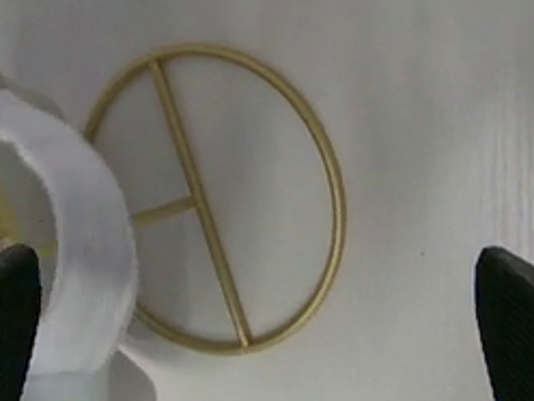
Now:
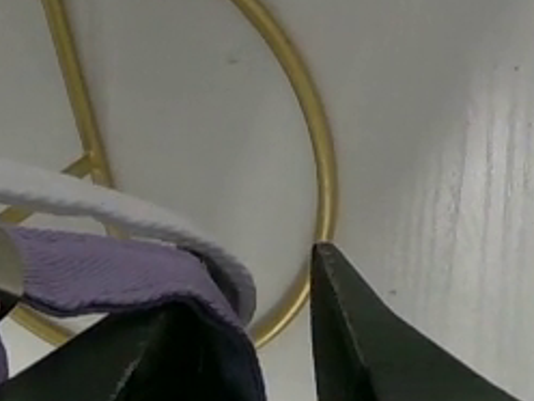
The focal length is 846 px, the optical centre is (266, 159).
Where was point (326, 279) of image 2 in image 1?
on the gripper
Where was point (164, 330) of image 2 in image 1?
on the gripper
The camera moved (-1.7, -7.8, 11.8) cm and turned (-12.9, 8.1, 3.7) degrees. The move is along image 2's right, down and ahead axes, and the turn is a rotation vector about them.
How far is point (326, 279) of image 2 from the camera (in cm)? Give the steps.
Match in image 1: it moves with the camera, so can't triangulate
Estimated depth ≈ 12.5 cm
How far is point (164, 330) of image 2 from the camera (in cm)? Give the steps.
Match in image 1: it moves with the camera, so can't triangulate
Estimated depth ≈ 10.4 cm
